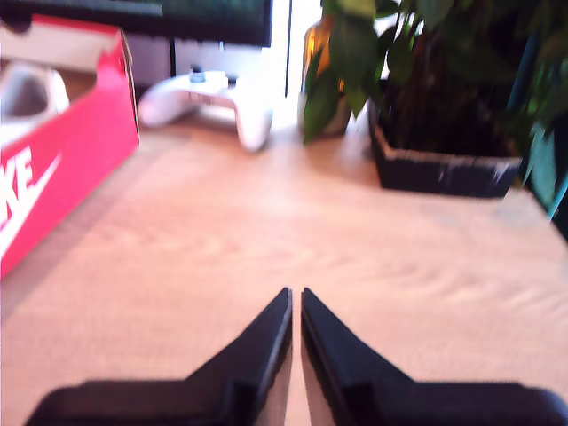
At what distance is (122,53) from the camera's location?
1.155 feet

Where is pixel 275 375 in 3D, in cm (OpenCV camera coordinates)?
(-0.3, 3.7, 9.2)

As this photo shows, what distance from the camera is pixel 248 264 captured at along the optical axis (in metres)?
0.292

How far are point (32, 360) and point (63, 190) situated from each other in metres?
0.139

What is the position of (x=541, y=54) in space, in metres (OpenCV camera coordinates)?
(0.180, -0.113, 0.288)

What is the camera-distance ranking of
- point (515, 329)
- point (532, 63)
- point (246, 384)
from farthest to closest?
point (532, 63) → point (515, 329) → point (246, 384)

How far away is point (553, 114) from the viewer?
0.344 meters

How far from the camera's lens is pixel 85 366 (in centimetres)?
22.0

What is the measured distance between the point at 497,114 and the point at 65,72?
1.395 ft

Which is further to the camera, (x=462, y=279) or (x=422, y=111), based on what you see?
(x=422, y=111)

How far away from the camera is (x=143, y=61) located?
0.548 m

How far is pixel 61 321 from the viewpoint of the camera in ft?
0.797

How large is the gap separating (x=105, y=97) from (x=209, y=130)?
146 millimetres

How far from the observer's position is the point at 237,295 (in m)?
0.267

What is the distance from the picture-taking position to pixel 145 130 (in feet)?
1.524

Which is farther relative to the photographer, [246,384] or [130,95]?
[130,95]

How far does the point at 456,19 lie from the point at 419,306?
226 mm

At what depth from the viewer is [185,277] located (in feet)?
0.911

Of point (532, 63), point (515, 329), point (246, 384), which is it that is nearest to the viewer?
point (246, 384)

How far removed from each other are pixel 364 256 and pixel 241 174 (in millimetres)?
153

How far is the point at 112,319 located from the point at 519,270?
28.5cm

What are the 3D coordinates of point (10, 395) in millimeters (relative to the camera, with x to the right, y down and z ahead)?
(-142, 93, 205)

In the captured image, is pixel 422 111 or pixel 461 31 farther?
pixel 422 111
